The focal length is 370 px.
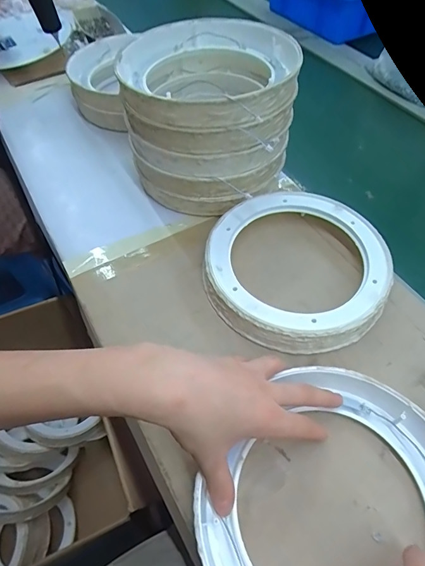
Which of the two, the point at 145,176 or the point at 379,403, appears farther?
the point at 145,176

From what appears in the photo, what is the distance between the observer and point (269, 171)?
486 mm

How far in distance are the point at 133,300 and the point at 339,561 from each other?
307 millimetres

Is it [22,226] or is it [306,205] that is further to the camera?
[22,226]

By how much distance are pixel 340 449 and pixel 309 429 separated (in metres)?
0.055

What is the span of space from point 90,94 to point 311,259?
41.3 centimetres

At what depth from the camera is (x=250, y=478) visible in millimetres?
324

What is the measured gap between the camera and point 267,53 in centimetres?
49.0

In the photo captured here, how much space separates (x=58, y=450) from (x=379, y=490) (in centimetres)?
88.2

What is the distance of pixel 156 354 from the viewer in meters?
0.257

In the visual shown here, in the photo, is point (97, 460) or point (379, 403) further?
point (97, 460)

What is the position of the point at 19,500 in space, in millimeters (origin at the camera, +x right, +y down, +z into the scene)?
(-453, 512, 879)

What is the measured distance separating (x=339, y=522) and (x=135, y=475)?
0.458 m

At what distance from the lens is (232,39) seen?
503mm

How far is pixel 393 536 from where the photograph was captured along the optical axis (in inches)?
11.65

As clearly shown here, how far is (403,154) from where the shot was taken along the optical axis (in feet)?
2.401

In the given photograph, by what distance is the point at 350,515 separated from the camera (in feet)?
1.005

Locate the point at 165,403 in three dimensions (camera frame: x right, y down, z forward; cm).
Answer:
(-3.0, 7.7, 23.9)

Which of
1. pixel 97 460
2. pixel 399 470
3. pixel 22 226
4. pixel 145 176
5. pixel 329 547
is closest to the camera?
pixel 329 547

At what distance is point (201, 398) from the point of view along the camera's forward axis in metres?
0.248

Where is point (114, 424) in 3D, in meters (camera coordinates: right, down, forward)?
(-0.183, 0.264, 0.695)

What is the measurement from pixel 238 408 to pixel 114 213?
0.375m

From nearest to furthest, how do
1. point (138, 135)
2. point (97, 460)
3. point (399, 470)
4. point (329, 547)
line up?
point (329, 547) → point (399, 470) → point (138, 135) → point (97, 460)
